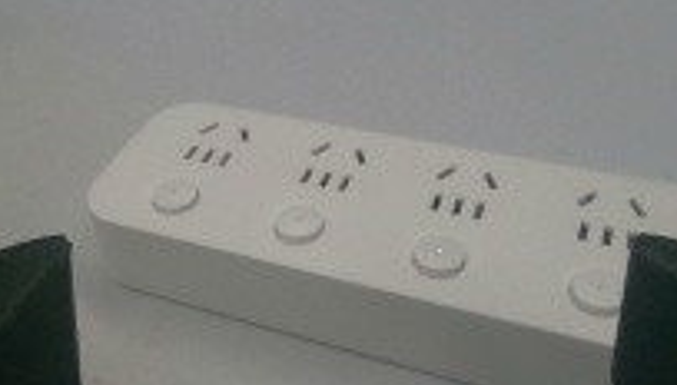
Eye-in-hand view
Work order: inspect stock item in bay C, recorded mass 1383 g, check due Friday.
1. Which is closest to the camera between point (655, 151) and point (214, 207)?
point (214, 207)
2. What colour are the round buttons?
White
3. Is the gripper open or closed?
The gripper is open.
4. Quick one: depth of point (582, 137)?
0.295 m
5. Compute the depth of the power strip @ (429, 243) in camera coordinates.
0.205 m
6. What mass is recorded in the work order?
1383 g
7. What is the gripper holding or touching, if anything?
Nothing that can be seen
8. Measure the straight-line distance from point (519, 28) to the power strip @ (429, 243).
0.193 m
